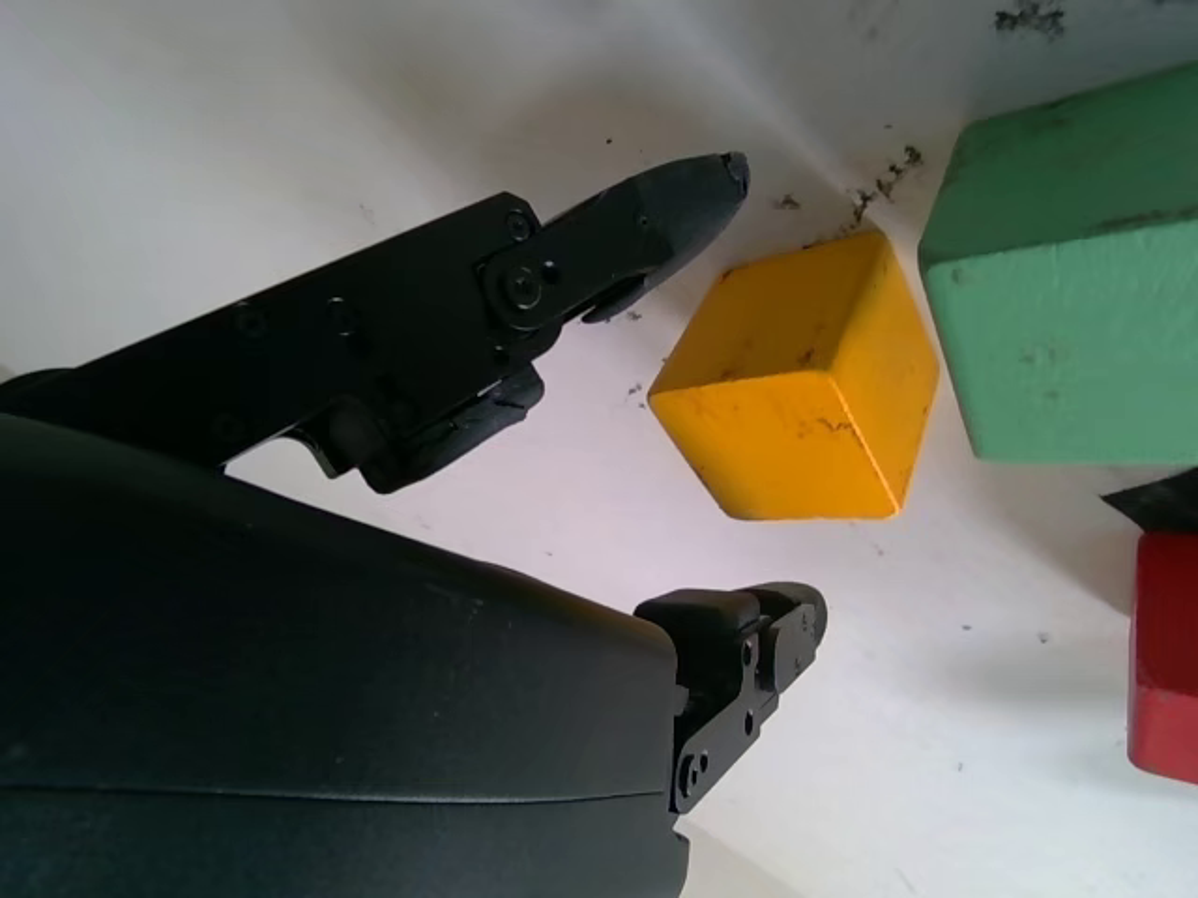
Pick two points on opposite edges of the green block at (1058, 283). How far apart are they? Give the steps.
True span ≈ 6.7 cm
Edges: (1058, 101), (1058, 463)
Span in pixels = 463 - 101 = 362 px
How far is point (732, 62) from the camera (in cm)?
15.8
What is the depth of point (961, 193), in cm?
13.3
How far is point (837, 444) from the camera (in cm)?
15.0
